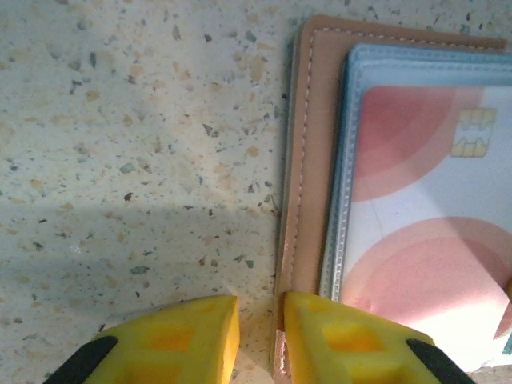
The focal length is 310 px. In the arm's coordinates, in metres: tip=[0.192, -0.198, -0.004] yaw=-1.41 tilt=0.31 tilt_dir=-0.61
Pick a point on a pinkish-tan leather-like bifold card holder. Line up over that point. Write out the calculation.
Pinkish-tan leather-like bifold card holder: at (310, 159)
Where the gripper would land: (260, 306)
Error right in the picture ≈ 0.012 m
Error up in the picture ≈ 0.045 m
Picture right, in the arm's axes = (cos(yaw), sin(yaw)) = (cos(-1.41), sin(-1.41)) = (0.160, -0.987)
Picture up, in the arm's axes = (-sin(yaw), cos(yaw)) = (0.987, 0.160)
Move = error right × picture right + error up × picture up = 0.012 × (0.160, -0.987) + 0.045 × (0.987, 0.160) = (0.046, -0.005) m
Target = tip + move = (0.192, -0.198) + (0.046, -0.005) = (0.238, -0.203) m
Length of the move = √(0.046² + (-0.005)²) = 0.046 m
Lined up before moving (within 0.02 m)? 0.046 ≥ 0.02, so no
